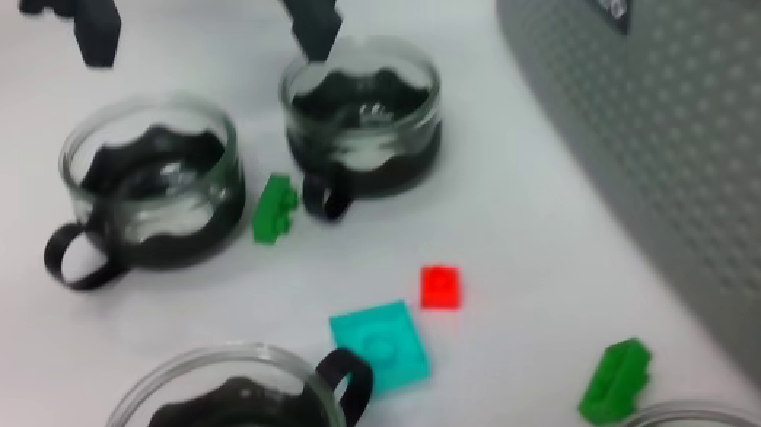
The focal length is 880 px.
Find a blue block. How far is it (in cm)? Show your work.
Location: (381, 334)
Edge pixels: (369, 309), (392, 387)
Size in the image = √((392 − 369)² + (387 − 309)²) = 81 px
Actual size ≈ 3.3 cm
Depth = focal length × actual size / size in the image = 880 × 3.3 / 81 = 35.9 cm
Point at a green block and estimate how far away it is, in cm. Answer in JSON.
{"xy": [620, 375], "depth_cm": 31.9}
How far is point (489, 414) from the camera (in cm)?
32.6
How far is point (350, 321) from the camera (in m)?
0.349
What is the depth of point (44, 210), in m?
0.431
